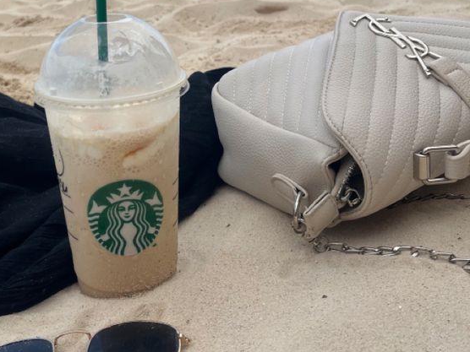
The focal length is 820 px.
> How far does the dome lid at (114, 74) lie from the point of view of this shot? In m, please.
It's about 0.519 m away.
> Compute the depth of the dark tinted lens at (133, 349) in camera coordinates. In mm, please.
I'd estimate 502 mm.
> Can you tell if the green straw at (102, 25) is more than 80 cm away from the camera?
Nope
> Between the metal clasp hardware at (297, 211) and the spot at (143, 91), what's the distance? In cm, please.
Straight line: 14.4 cm.
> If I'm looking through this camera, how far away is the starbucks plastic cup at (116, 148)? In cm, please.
Depth: 52.2 cm.
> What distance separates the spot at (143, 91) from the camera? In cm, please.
52.0 cm or so.
